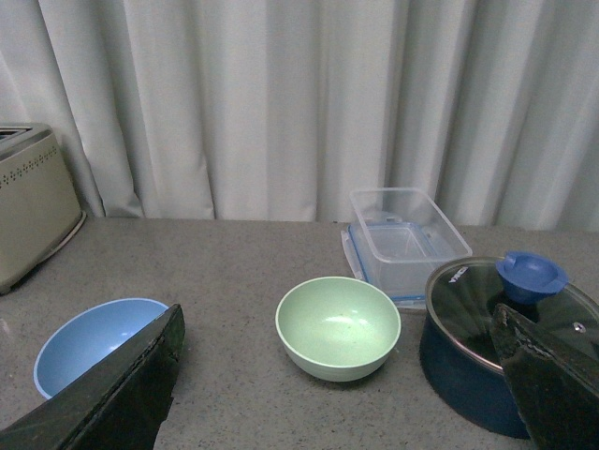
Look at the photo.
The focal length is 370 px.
distance camera to the spot at pixel (318,127) (centimetres) = 62.8
farther item, the spot at pixel (400,387) vs the spot at pixel (267,109) = spot at pixel (267,109)
measured depth of the spot at pixel (415,296) (centimetres) = 49.9
camera-to-spot at pixel (372,25) distance (centimetres) = 53.3
the spot at pixel (382,101) z distance from camera (centimetres) = 58.9
estimated depth of the spot at pixel (261,112) (centimetres) = 59.4
